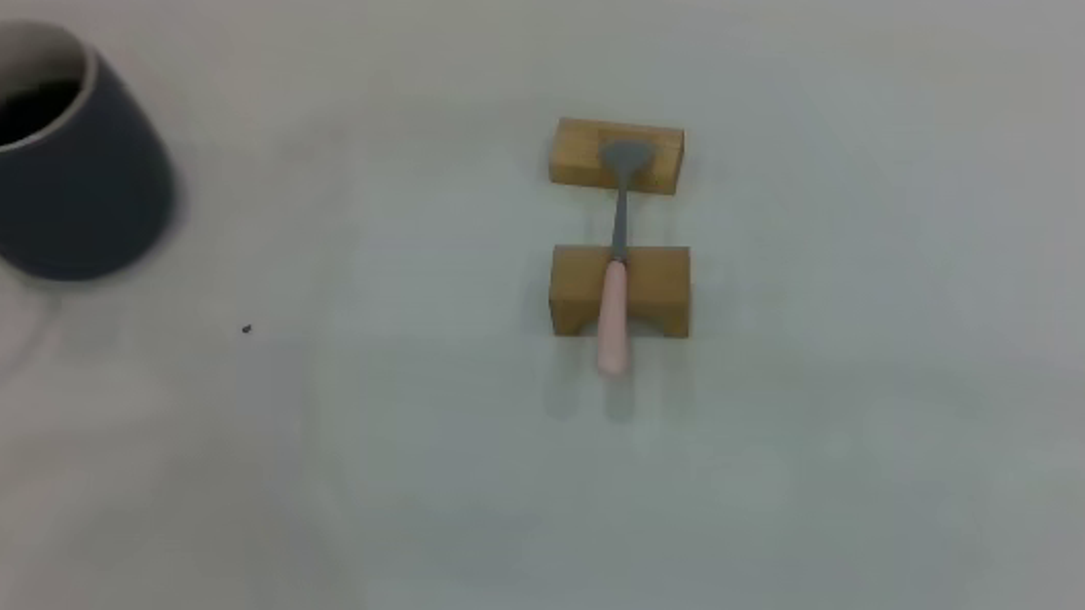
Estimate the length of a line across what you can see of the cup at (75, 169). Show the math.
Real size: about 10.4 cm
Edges: (75, 35), (75, 280)
Size in the image = 280 - 35 = 245 px
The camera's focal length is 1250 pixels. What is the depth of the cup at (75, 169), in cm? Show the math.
Depth = focal length * real size / size in the image = 1250 * 10.4 / 245 = 53.1 cm
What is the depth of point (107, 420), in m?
0.54
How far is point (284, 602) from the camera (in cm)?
49.8
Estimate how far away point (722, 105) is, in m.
0.61
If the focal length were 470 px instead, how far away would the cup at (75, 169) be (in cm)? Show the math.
Depth = focal length * real size / size in the image = 470 * 10.4 / 245 = 20.0 cm
